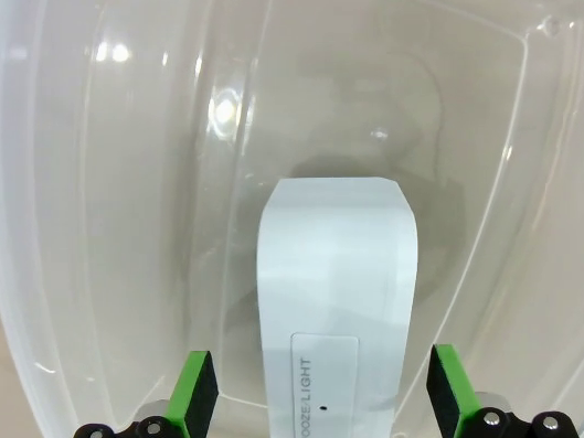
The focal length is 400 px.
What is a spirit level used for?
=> It is used to check whether a surface is perfectly horizontal or vertical.
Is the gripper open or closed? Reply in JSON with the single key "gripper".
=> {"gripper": "open"}
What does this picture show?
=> A white device with a button marked for snooze and light, probably an alarm clock, lies in a pale, shiny plastic container below a gripper's two fingers.
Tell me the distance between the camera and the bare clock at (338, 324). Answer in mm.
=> Roughly 118 mm.
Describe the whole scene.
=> The camera looks down into a pale, glossy plastic container with bright light reflections on its surface. A white device with a snooze/light button, likely an alarm clock, lies inside it. Two black gripper fingers with green pads come in from the bottom corners, apart from each other.
